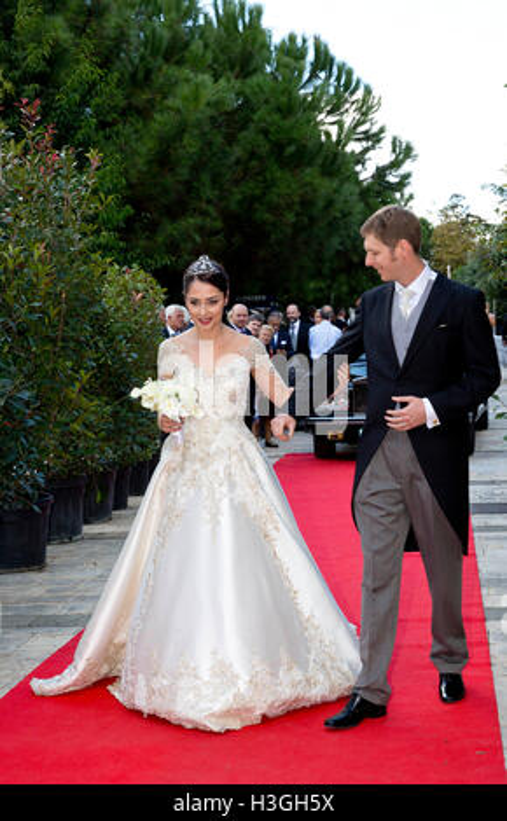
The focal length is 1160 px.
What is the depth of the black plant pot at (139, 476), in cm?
1307.8
